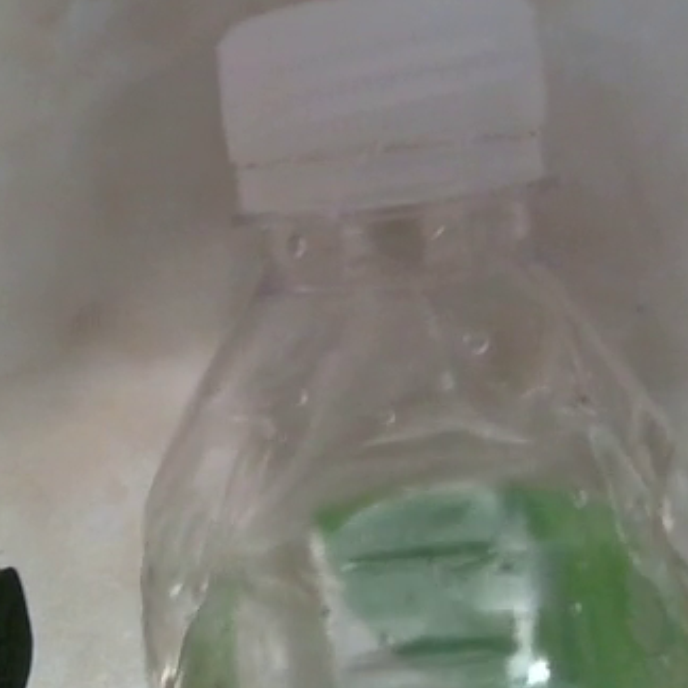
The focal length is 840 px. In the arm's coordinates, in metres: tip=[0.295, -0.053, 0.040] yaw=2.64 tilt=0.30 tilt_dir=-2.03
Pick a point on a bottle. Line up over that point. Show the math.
Bottle: at (434, 568)
Going straight down, the gripper lands at: (367, 611)
Offset right in the image ≈ 0.007 m
Offset up in the image ≈ 0.010 m
Image right, in the arm's axes = (cos(yaw), sin(yaw)) = (cos(2.64), sin(2.64)) = (-0.877, 0.481)
Image up, in the arm's axes = (-sin(yaw), cos(yaw)) = (-0.481, -0.877)
Move = offset right * image right + offset up * image up = 0.007 * (-0.877, 0.481) + 0.010 * (-0.481, -0.877) = (-0.011, -0.005) m
Goal = tip + move = (0.295, -0.053) + (-0.011, -0.005) = (0.284, -0.058) m
Distance to move = sqrt((-0.011)^2 + (-0.005)^2) = 0.012 m
Lined up before the move (within 0.02 m)? 0.012 < 0.02, so yes
